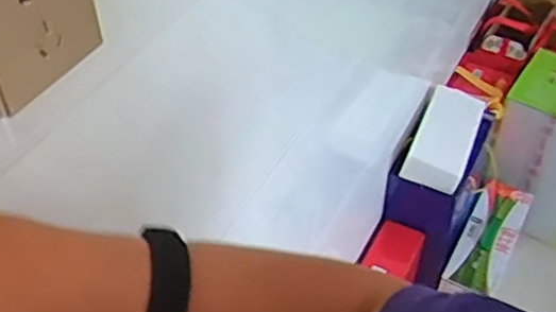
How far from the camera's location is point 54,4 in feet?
1.303

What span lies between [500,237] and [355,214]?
1.130ft

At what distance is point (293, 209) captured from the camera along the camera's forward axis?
5.065 feet

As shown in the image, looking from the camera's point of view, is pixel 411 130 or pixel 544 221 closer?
pixel 411 130

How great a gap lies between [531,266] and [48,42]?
5.444ft

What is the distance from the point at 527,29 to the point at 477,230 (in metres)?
0.536

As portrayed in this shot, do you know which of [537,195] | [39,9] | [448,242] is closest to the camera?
[39,9]

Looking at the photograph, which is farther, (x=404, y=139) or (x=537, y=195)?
(x=537, y=195)

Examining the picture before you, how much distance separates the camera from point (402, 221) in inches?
57.75

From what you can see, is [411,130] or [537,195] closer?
[411,130]

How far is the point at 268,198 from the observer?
1.534 meters

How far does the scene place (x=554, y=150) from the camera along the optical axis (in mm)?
1637

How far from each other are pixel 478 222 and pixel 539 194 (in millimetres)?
233

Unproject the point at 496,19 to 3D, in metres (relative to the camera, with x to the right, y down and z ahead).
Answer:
(0.543, -0.339, 1.722)

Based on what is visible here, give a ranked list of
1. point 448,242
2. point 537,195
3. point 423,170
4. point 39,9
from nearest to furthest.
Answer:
1. point 39,9
2. point 423,170
3. point 448,242
4. point 537,195

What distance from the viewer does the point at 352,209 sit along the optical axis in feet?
5.006

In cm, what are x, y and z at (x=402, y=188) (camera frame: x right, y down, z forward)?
(24.9, 6.5, 139.5)

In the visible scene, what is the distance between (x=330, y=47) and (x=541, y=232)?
714 mm

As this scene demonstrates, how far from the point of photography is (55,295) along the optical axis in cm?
32.8

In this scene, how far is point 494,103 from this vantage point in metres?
1.566

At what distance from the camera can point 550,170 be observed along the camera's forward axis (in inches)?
65.85

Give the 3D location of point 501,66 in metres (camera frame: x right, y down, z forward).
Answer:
(0.529, -0.213, 1.649)

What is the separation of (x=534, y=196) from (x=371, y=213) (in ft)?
1.482
